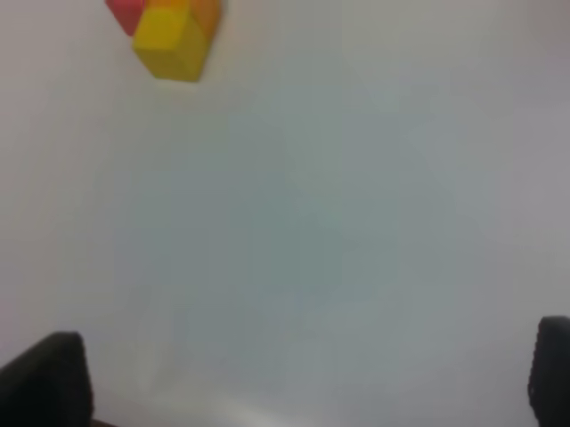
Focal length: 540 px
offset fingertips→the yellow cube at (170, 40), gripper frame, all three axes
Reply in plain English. 8.0 cm left, 3.6 cm up and 33.3 cm forward from the fingertips.
